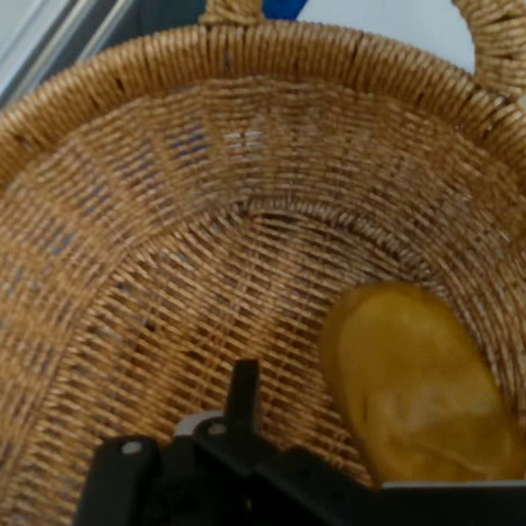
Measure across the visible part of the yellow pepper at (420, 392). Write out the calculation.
True size ≈ 5.2 cm
Edges: (349, 429), (484, 361)
Size in the image = √((484 - 349)² + (429 - 361)²) = 151 px
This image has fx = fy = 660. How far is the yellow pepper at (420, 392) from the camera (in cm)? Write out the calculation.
Depth = focal length · true size / size in the image = 660 · 5.2 / 151 = 22.7 cm
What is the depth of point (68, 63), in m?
0.378
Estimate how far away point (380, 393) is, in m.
0.223
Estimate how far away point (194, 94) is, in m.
0.258
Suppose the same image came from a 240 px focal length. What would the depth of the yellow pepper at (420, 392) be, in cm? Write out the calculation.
Depth = focal length · true size / size in the image = 240 · 5.2 / 151 = 8.3 cm
